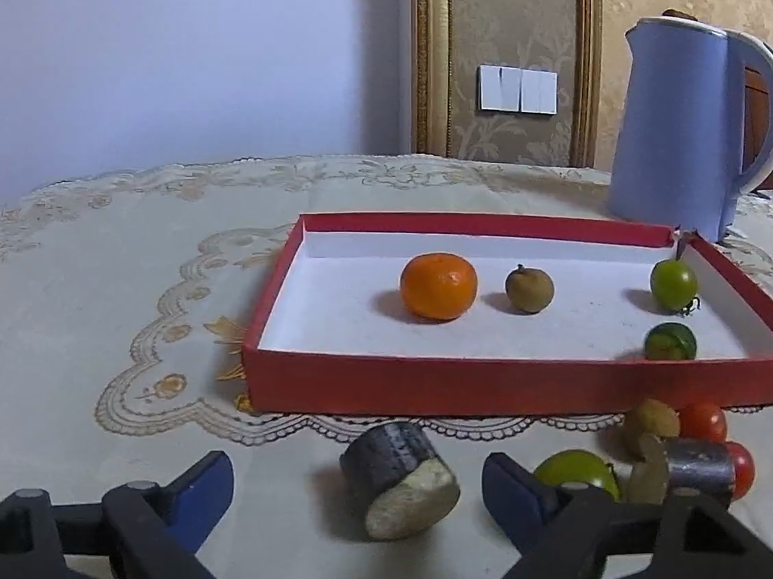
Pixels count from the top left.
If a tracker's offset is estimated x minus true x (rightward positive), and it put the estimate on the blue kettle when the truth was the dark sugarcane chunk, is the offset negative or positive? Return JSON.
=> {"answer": "positive"}
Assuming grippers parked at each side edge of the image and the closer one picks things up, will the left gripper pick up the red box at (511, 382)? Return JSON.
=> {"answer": "no"}
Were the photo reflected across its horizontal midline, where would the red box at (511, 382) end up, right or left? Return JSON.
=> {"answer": "right"}
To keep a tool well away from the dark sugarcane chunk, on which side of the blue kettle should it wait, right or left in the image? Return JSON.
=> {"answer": "right"}
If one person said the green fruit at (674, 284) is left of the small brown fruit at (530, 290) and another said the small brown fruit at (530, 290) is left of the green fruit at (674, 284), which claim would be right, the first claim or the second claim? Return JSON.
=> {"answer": "the second claim"}
